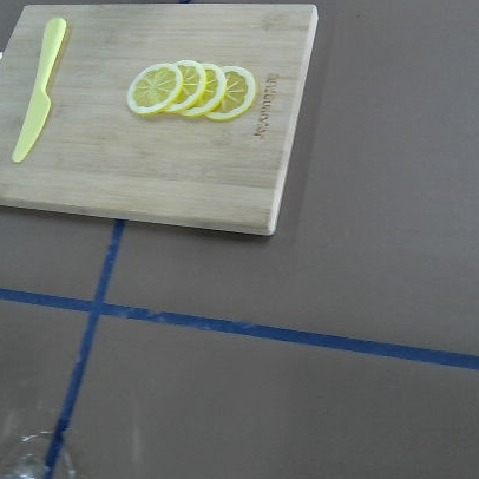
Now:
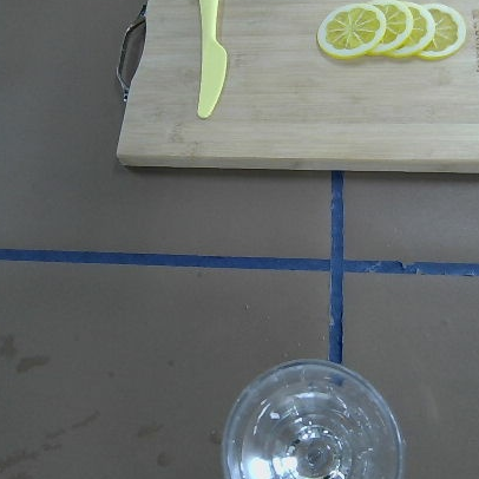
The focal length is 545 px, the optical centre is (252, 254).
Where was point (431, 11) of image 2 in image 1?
[228, 73]
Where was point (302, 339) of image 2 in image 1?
[50, 372]
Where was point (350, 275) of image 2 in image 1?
[105, 318]
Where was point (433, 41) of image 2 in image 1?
[222, 103]
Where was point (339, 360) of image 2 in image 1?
[74, 396]
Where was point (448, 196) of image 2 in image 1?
[207, 252]
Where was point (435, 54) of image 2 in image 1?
[220, 116]
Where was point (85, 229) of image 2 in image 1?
out of view
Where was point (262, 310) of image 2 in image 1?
[25, 342]
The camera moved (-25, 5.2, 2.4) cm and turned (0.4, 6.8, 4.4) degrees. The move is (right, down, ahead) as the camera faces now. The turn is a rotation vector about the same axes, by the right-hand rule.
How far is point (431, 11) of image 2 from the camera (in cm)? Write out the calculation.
In image 1: (228, 73)
Lens distortion: small
With the camera's turn undone = (228, 73) rotated by (-0.4, -6.8, -4.4) degrees = (149, 80)
Shift in x = 149 - 431 = -282 px
Pixels from centre = 149 - 252 = -103 px
Depth = (focal length × move right - pixels from centre × move ahead) / shift = (545 × (-25) - (-103) × 2.4) / (-282) = (-13625 - (-247.2)) / (-282) = -13377.8 / (-282) = 47.4 cm
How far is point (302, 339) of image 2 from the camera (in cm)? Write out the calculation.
In image 1: (50, 372)
Lens distortion: small
With the camera's turn undone = (50, 372) rotated by (-0.4, -6.8, -4.4) degrees = (-17, 401)
Shift in x = -17 - 302 = -319 px
Pixels from centre = -17 - 252 = -269 px
Depth = (focal length × move right - pixels from centre × move ahead) / shift = (545 × (-25) - (-269) × 2.4) / (-319) = (-13625 - (-645.6)) / (-319) = -12979.4 / (-319) = 40.7 cm
